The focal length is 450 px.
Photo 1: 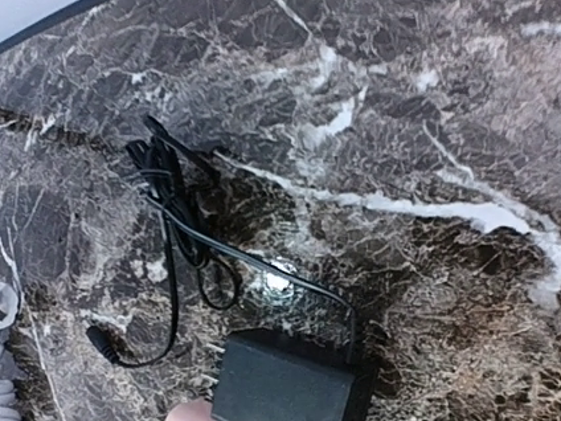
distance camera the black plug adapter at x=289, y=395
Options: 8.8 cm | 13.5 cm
13.5 cm
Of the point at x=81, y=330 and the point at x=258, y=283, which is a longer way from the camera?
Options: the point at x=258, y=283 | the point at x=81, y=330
the point at x=81, y=330
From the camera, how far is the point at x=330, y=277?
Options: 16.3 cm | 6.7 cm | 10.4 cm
16.3 cm
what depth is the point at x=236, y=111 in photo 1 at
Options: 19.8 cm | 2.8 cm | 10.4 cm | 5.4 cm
19.8 cm
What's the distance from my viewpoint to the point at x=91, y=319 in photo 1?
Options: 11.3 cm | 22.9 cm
22.9 cm
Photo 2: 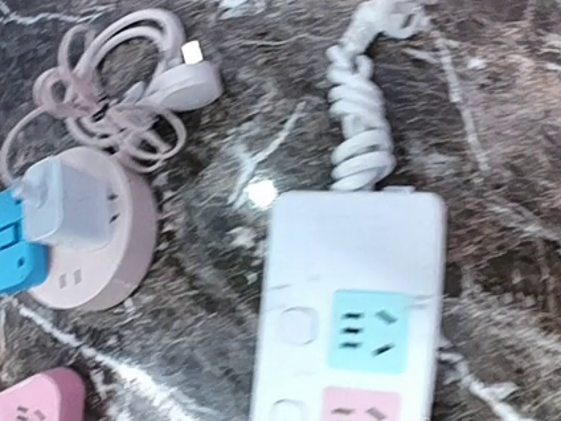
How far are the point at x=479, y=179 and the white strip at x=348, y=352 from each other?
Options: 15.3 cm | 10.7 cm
10.7 cm
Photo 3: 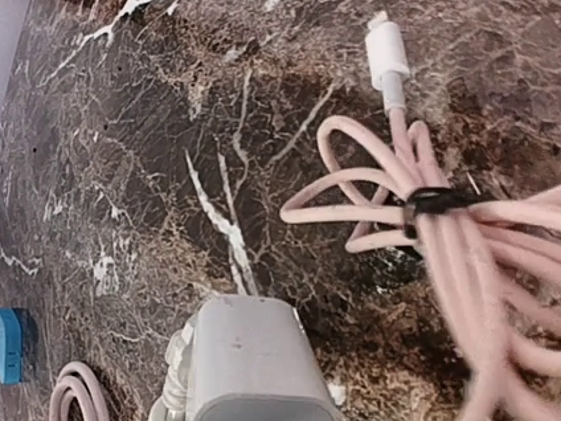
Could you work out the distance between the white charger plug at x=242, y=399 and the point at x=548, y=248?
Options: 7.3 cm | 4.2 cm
7.3 cm
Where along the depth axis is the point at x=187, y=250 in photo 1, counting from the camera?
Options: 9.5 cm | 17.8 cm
17.8 cm
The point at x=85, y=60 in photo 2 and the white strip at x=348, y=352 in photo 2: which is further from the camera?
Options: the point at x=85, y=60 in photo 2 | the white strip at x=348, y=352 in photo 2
the point at x=85, y=60 in photo 2
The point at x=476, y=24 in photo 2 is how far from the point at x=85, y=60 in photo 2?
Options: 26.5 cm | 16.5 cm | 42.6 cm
26.5 cm
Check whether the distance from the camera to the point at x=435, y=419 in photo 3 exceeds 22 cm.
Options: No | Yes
No
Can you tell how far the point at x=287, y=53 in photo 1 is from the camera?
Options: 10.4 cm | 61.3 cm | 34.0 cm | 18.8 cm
18.8 cm
